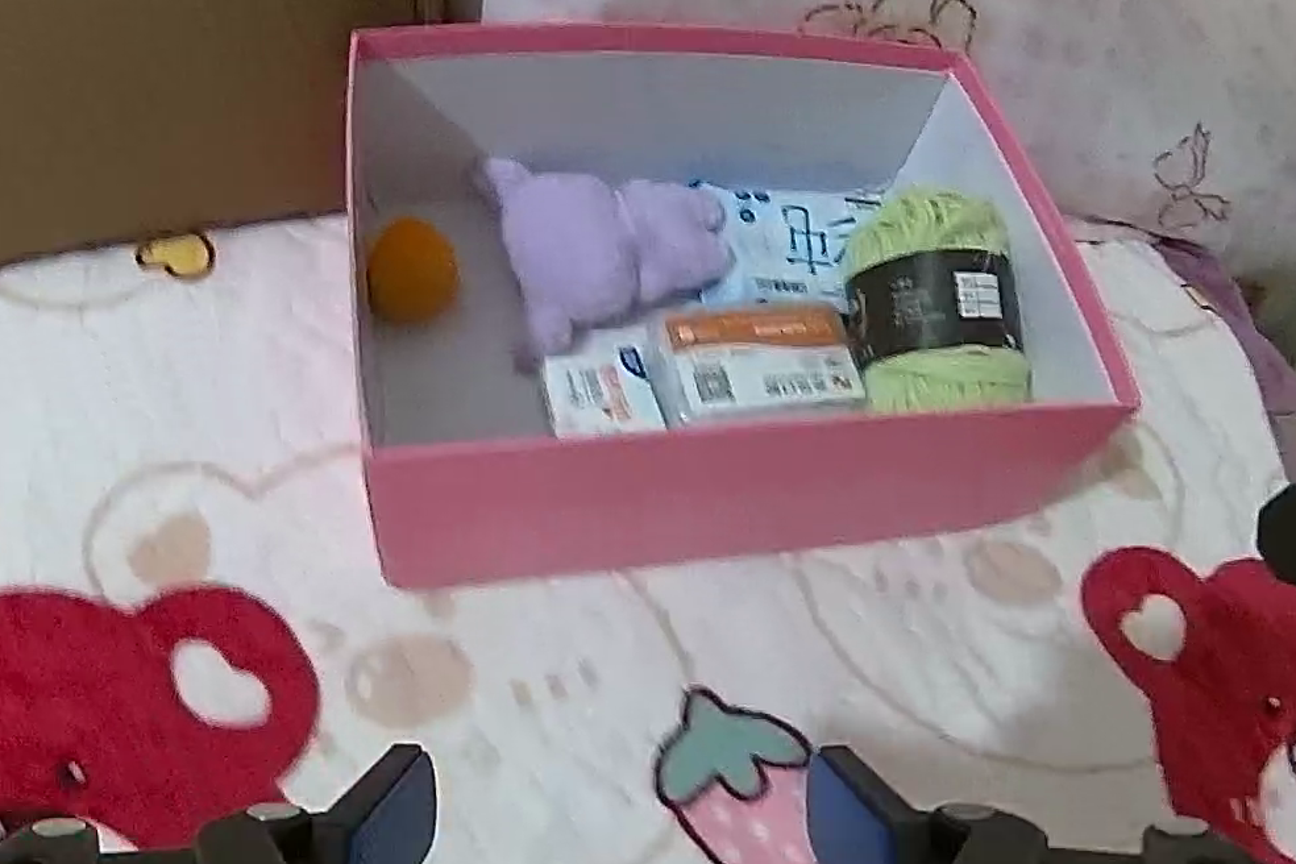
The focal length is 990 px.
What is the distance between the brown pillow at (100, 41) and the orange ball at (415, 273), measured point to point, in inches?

6.8 inches

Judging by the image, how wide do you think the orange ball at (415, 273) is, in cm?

4.0 centimetres

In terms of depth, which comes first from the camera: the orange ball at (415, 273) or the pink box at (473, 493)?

the pink box

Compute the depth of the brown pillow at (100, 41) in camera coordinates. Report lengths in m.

0.322 metres

